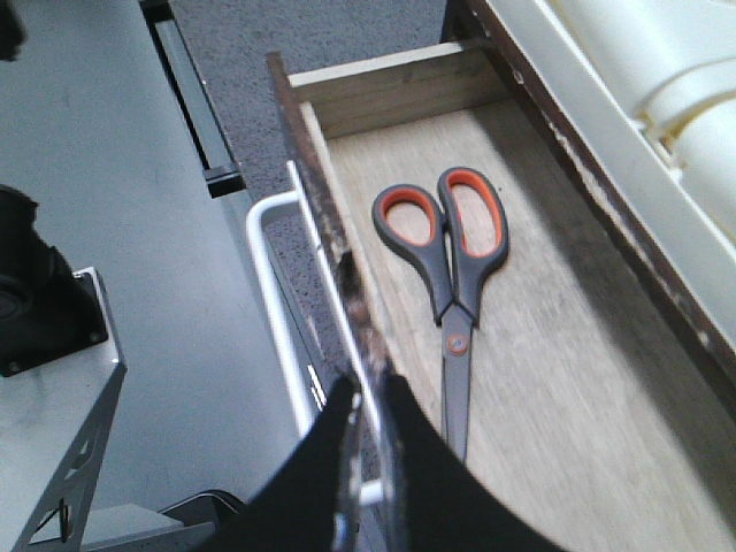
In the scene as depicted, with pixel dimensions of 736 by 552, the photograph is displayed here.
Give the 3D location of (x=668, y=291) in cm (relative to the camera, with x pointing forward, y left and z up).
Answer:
(20.9, -11.2, -1.1)

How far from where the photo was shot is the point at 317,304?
1.417 ft

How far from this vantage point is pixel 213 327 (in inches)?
52.11

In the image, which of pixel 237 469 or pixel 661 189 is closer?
pixel 661 189

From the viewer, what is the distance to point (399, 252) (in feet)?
1.04

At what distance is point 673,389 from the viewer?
288 mm

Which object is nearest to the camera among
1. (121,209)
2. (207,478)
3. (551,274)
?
(551,274)

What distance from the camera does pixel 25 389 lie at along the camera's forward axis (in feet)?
1.59

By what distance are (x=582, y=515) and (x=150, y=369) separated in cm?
116.8

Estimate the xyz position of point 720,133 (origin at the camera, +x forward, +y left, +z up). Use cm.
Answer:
(19.7, -12.3, 4.4)

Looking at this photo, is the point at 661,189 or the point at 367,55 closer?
the point at 661,189

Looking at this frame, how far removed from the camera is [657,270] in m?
0.21

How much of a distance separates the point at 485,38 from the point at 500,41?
0.172 ft

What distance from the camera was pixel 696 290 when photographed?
0.18m

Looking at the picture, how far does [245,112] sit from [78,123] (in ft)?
4.23

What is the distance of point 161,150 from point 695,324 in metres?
1.57

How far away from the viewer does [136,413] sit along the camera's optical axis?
121.8cm
